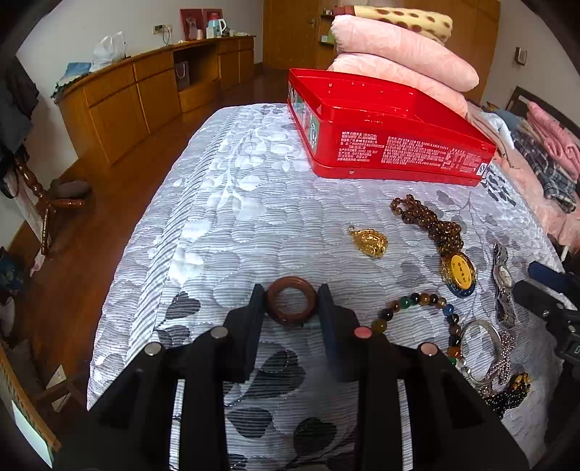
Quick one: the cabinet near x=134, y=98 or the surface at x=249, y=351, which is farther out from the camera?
The cabinet near x=134, y=98 sits farther back.
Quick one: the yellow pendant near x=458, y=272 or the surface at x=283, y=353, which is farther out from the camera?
The yellow pendant near x=458, y=272 sits farther back.
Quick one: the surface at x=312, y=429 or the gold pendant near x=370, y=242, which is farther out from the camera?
The gold pendant near x=370, y=242 sits farther back.
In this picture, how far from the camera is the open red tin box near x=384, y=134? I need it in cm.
That's 16.3 centimeters.
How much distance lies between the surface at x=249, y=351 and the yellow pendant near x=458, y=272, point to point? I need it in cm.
15.2 centimeters or so.
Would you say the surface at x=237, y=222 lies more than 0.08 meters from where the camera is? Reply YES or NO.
YES
